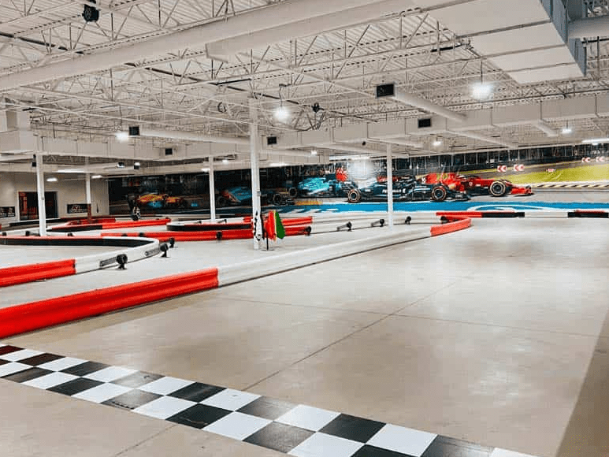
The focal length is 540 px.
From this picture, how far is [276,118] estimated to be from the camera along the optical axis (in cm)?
1748

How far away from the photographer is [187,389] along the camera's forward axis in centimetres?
360

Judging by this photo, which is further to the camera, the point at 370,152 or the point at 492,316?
the point at 370,152

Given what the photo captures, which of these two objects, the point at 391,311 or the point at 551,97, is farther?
the point at 551,97

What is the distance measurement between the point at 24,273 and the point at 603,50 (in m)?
11.4

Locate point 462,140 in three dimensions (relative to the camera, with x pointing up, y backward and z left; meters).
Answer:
(3.94, -24.56, -7.06)

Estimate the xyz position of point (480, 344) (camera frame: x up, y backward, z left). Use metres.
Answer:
(-0.97, -4.57, -1.46)

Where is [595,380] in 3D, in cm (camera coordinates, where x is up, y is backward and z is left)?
(-101, -365, -193)

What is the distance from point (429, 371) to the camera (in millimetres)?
3879

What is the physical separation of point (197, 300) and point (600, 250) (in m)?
8.57

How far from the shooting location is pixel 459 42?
906 centimetres

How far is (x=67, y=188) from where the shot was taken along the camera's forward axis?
34.5 m

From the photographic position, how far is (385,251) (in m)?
12.4

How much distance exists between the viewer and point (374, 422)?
9.89 ft

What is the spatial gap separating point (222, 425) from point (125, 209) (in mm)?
36391

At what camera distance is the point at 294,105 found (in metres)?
15.2

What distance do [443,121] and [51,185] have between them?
2685 cm

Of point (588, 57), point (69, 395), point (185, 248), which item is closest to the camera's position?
point (69, 395)

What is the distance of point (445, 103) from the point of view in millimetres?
16243

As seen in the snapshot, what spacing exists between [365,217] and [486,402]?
2397 cm

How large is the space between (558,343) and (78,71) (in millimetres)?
7295

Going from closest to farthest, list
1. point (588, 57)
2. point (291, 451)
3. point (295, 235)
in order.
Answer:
1. point (291, 451)
2. point (588, 57)
3. point (295, 235)

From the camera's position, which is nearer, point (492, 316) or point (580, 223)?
point (492, 316)
